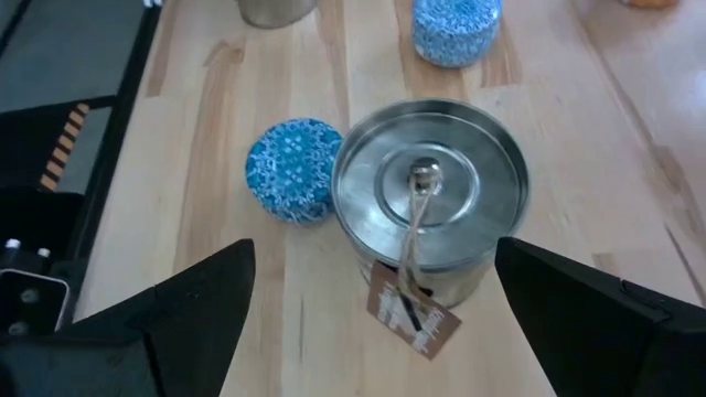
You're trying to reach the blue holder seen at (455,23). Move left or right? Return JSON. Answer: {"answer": "right"}
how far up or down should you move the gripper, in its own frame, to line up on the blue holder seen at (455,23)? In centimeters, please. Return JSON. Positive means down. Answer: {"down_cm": -8.1}
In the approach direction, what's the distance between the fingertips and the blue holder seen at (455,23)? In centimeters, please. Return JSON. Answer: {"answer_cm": 17.0}
